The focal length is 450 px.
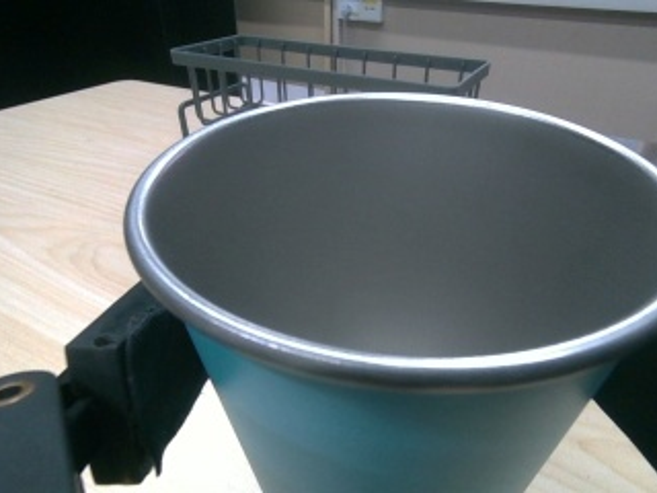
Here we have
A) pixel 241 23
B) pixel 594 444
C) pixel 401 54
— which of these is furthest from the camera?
pixel 241 23

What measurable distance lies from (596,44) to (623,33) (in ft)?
0.23

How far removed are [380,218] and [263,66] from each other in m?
0.23

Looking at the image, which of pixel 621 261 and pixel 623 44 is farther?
pixel 623 44

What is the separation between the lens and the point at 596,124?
4.663 feet

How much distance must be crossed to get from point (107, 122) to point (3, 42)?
34.07 inches

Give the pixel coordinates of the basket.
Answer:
[325,62]

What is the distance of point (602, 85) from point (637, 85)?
95mm

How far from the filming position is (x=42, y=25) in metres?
1.18

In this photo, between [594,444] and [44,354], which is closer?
[594,444]

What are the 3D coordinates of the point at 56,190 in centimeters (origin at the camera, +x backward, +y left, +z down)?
(-38.5, 22.9, -4.8)

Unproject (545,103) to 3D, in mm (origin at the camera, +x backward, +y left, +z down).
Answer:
(-1465, -731, -481)

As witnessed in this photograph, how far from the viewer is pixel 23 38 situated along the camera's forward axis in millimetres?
1146

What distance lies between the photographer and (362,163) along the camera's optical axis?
0.404 ft

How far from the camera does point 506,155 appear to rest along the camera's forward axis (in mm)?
103

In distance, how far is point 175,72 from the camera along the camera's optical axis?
1570 mm

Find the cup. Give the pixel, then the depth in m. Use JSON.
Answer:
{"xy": [417, 298], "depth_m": 0.136}

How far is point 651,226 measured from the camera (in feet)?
0.23

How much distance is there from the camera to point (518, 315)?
0.344 feet
